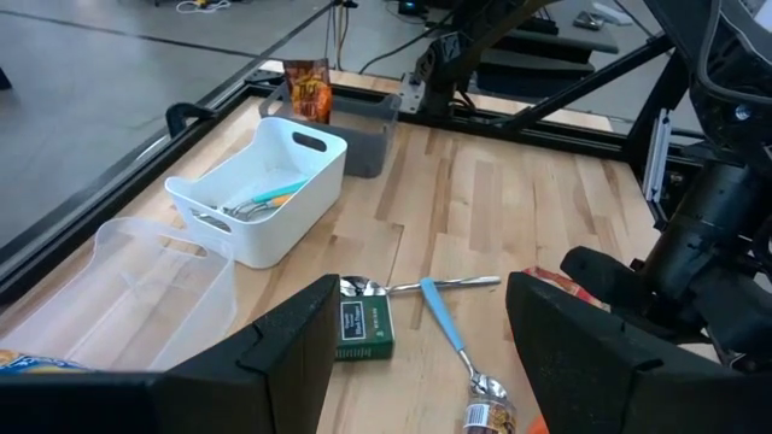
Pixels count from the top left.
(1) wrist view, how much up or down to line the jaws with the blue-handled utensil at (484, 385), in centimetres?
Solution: Down by 21.2 cm
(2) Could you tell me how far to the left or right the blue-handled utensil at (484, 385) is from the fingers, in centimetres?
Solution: Right by 7.7 cm
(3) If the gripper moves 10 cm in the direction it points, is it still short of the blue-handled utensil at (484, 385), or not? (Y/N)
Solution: Y
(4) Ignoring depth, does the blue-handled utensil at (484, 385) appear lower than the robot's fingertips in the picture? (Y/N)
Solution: Y
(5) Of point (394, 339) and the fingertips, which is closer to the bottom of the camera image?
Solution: Point (394, 339)
